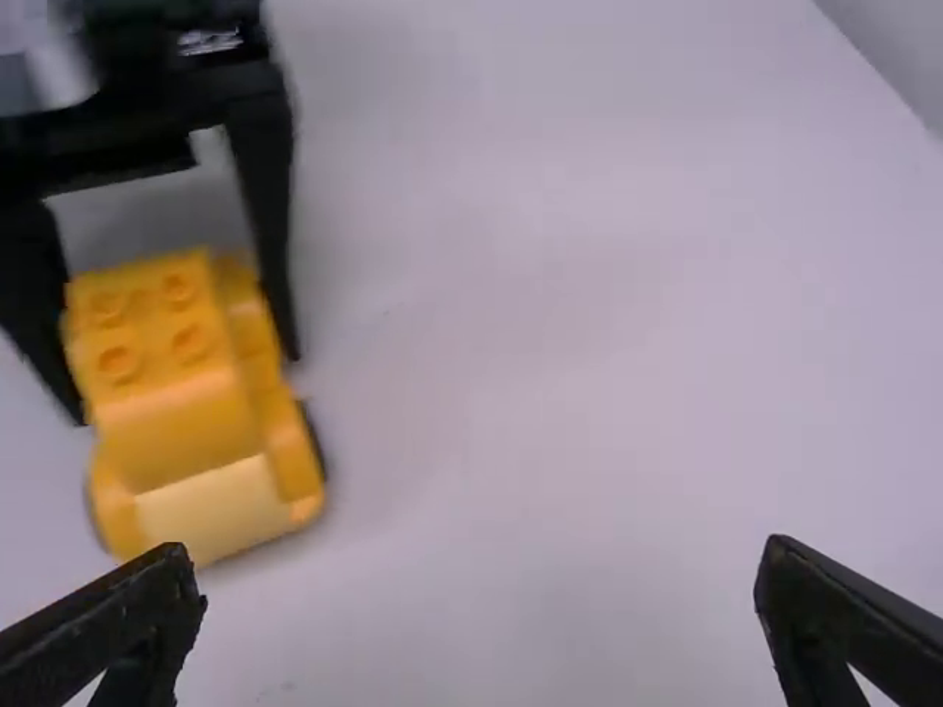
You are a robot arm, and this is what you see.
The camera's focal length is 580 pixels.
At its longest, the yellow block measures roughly 8 cm.
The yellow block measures 5 cm across.
